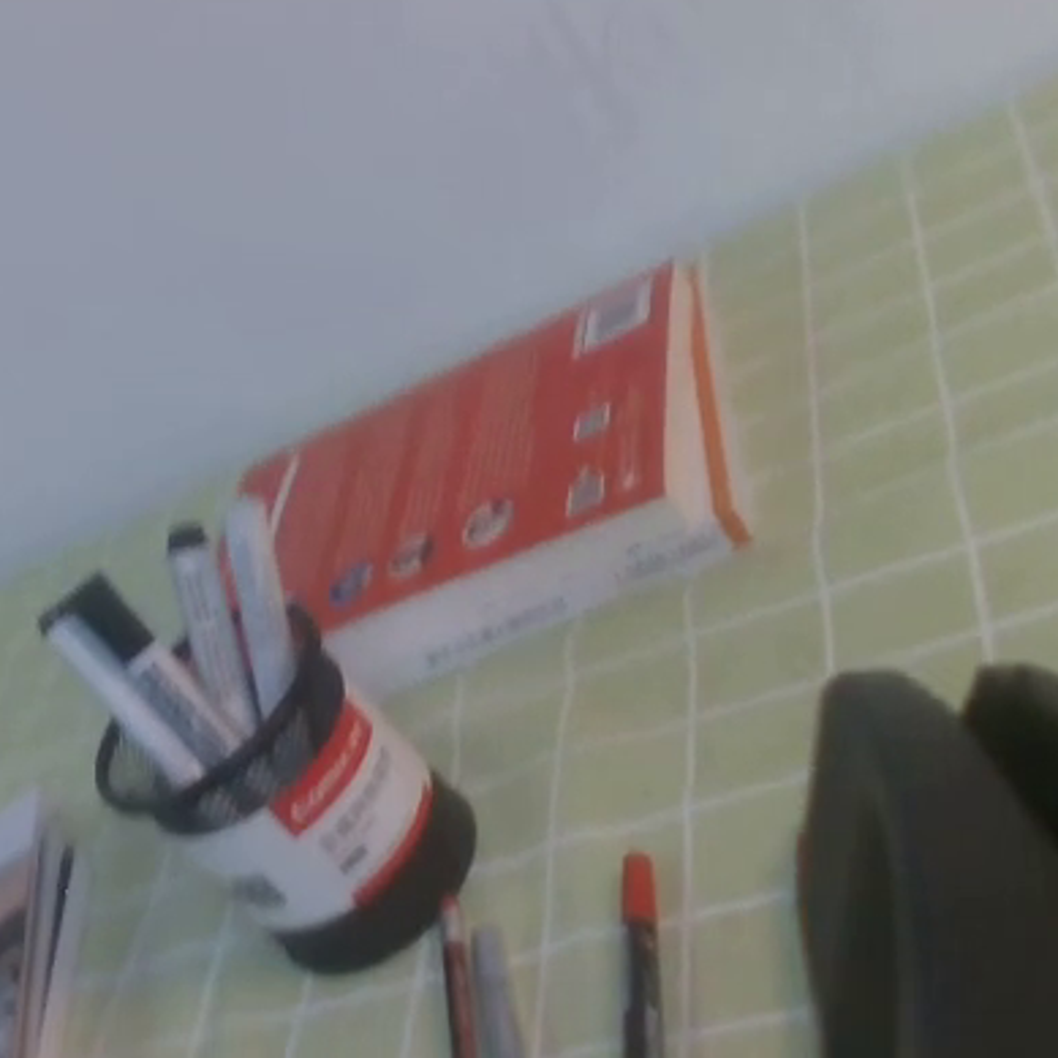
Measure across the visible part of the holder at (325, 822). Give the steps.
Actual span ≈ 7.4 cm
Opposite edges: (213, 874), (387, 725)
Span in pixels = √((387 − 213)² + (874 − 725)²) = 229 px
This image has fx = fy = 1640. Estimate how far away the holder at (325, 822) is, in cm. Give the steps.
Distance = focal length × actual span ÷ span in pixels = 1640 × 7.4 ÷ 229 = 53.0 cm
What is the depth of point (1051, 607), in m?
0.48
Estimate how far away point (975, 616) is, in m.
0.49
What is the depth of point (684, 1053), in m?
0.44
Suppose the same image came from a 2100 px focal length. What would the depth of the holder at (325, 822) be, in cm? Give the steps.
Distance = focal length × actual span ÷ span in pixels = 2100 × 7.4 ÷ 229 = 67.9 cm
